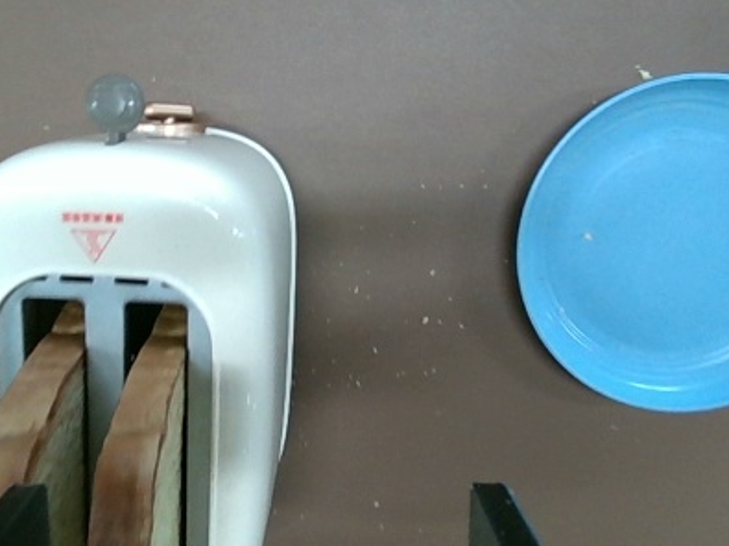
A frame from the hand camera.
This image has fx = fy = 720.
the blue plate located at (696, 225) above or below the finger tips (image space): above
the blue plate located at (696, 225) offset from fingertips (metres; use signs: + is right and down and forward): 0.242, -0.041, 0.265
